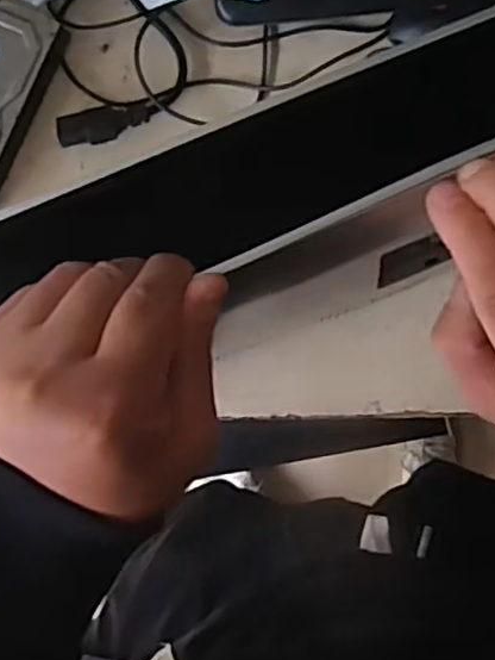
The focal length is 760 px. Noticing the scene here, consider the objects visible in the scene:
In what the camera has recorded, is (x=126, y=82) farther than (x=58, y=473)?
Yes

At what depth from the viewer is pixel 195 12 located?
492 millimetres

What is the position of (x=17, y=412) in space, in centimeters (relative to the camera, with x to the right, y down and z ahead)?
(-7.1, 2.5, 23.8)

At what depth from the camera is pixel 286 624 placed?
1.118 feet

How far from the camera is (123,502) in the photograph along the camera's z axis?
0.249 m

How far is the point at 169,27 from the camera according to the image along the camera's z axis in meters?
0.490

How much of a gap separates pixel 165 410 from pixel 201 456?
0.091 ft

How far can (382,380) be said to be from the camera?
0.500 metres

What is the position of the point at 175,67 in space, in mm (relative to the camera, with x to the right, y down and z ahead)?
(-48, -174, 491)

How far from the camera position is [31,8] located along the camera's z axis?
480mm

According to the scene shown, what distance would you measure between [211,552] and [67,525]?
30.4 centimetres

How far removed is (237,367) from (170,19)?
0.773 ft

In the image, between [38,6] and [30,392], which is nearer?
[30,392]

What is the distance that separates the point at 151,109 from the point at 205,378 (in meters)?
0.277

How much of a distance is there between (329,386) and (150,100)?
22.1cm

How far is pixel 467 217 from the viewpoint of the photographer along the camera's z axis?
0.253m

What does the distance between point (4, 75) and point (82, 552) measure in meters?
0.343

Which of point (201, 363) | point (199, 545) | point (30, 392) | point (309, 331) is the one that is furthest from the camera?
point (199, 545)

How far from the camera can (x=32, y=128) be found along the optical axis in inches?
19.95

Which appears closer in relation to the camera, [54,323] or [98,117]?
[54,323]

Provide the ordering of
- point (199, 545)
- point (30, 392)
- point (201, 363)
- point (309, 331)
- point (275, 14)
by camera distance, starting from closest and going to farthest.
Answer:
point (30, 392) < point (201, 363) < point (275, 14) < point (309, 331) < point (199, 545)

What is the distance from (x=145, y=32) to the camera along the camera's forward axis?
1.571 feet

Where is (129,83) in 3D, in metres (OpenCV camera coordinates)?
(-0.079, -0.164, 0.496)
